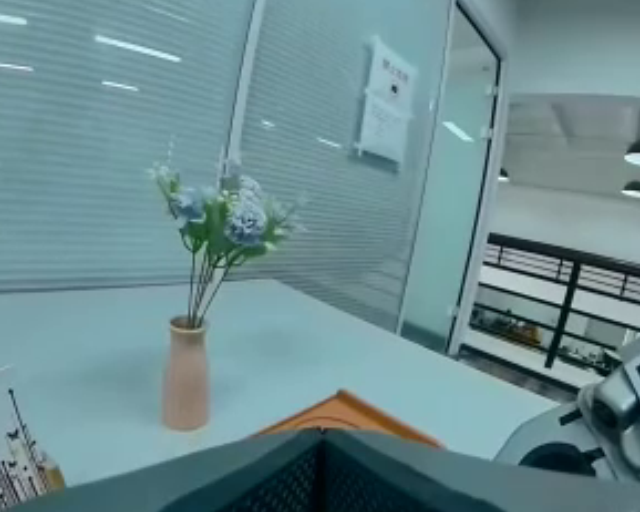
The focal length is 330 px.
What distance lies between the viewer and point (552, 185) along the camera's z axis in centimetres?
325.4

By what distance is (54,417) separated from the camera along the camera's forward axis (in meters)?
0.32

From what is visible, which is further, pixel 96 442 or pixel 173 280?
pixel 173 280

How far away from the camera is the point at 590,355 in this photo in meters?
2.33

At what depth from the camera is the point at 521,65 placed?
7.416 feet

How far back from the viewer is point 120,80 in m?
0.70

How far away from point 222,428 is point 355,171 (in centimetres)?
114.7

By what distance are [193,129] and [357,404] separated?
2.672ft

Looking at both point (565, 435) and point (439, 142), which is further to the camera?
point (439, 142)

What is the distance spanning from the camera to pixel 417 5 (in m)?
1.38

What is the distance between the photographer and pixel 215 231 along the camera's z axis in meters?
0.33

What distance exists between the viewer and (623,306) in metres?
2.19

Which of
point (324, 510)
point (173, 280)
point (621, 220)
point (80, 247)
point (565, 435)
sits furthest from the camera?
point (621, 220)

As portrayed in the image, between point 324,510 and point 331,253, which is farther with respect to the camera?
point 331,253

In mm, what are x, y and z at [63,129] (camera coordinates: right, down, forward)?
(-595, -291, 641)

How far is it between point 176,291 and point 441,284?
1919 mm

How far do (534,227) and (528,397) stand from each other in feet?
11.75

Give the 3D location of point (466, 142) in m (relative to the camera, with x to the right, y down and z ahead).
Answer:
(1.003, -0.782, 2.119)

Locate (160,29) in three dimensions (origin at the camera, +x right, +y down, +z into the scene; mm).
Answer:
(-413, -580, 721)

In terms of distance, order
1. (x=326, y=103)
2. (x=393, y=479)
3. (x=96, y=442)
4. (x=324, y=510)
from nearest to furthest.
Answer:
(x=393, y=479) < (x=324, y=510) < (x=96, y=442) < (x=326, y=103)

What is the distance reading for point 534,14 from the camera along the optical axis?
2.14 meters

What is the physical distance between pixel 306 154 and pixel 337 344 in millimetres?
727

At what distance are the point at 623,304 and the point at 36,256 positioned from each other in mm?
3581
